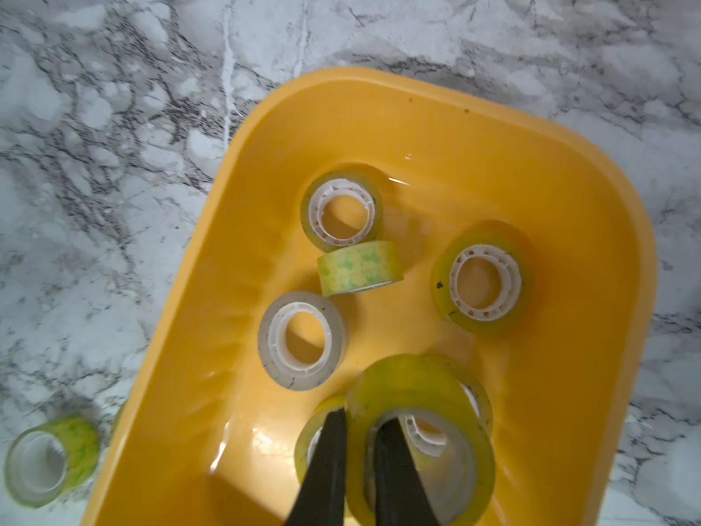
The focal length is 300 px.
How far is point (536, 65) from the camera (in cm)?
18.5
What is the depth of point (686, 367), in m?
0.157
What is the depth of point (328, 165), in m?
0.167
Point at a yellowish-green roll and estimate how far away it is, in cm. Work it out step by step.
Pixel: (362, 266)
Edge pixels: (319, 276), (399, 258)
Apparent size = √((399 - 319)² + (276 - 258)²) = 82 px
Real size ≈ 4.2 cm
Depth = focal length · real size / apparent size = 300 · 4.2 / 82 = 15.4 cm
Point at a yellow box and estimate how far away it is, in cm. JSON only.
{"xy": [464, 160], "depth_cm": 14.1}
